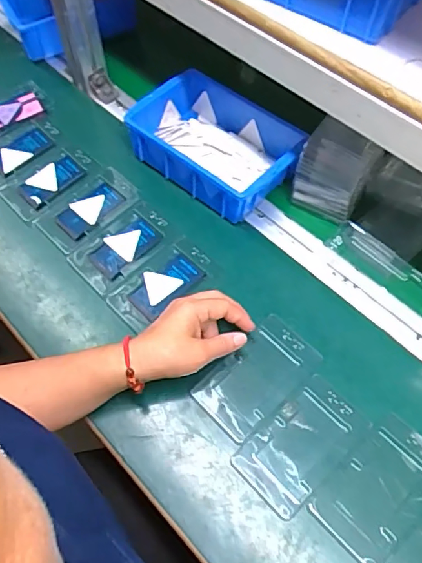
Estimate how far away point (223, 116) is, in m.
0.610
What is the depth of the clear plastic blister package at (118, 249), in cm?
61.0
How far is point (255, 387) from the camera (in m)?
0.514
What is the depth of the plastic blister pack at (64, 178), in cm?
67.5
